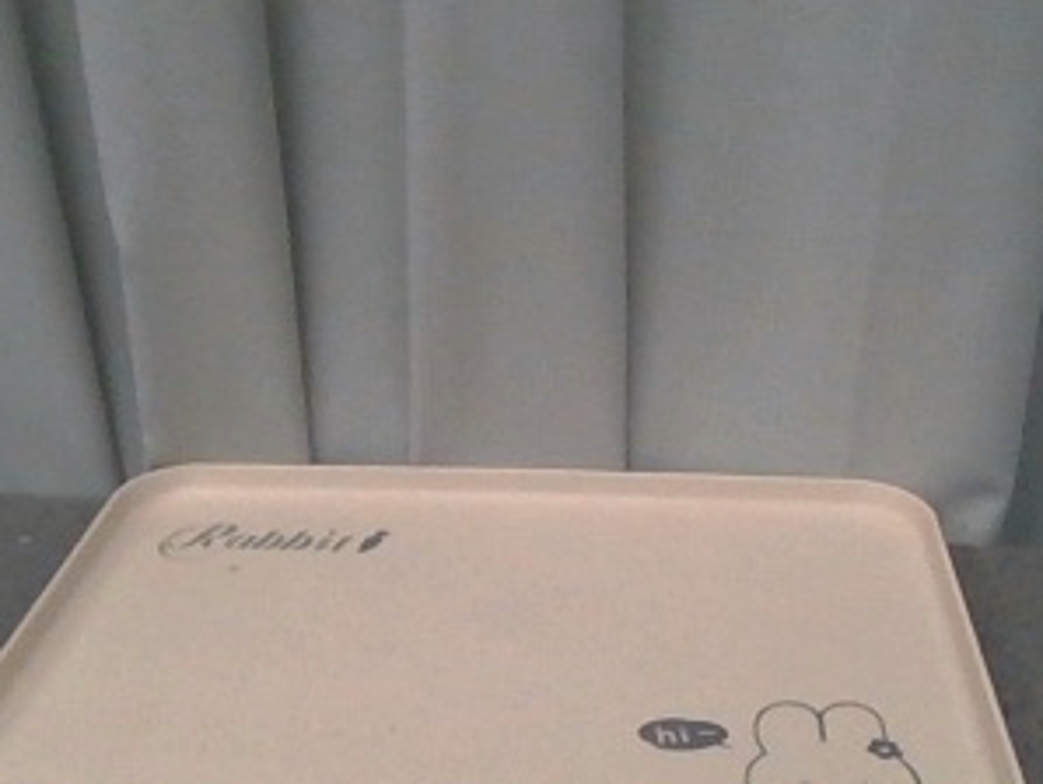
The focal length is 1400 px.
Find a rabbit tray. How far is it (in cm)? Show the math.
Pixel: (551, 670)
Edges: (4, 649), (993, 692)
Apparent size = sqrt((993 - 4)^2 + (692 - 649)^2) = 990 px
Physical size: about 38.0 cm
Depth = focal length * physical size / apparent size = 1400 * 38.0 / 990 = 53.7 cm
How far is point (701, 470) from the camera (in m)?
0.65
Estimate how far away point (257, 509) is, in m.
0.65
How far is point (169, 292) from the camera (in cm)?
60.5
